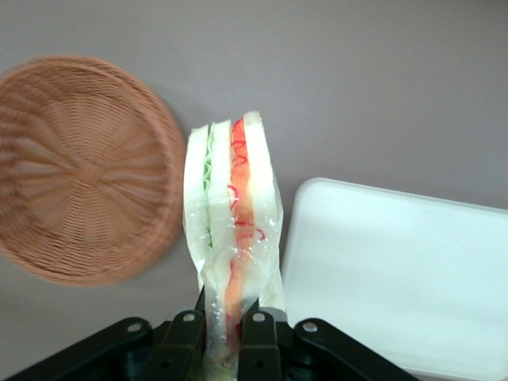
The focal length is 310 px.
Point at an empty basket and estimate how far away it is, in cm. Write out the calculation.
Location: (79, 167)
Edge pixels: (92, 59), (92, 285)
Size in the image = 285 - 59 = 226 px
Actual size ≈ 28.6 cm
Distance = focal length * actual size / size in the image = 310 * 28.6 / 226 = 39.2 cm
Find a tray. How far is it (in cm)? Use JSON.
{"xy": [397, 270], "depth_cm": 45.5}
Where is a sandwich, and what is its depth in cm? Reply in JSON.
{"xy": [232, 214], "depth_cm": 15.5}
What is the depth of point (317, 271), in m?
0.46
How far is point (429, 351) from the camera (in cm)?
47.0
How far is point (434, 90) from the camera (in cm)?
42.6
